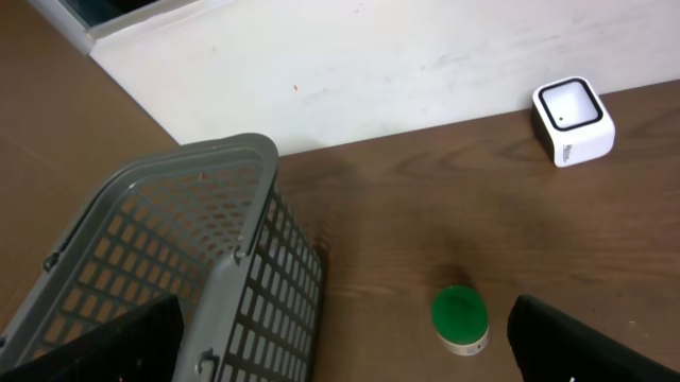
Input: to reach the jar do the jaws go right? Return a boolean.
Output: true
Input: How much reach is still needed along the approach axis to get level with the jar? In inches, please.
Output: Ignoring sideways offset, the jar is ahead of the fingertips along the gripper's pointing direction by 9 in.
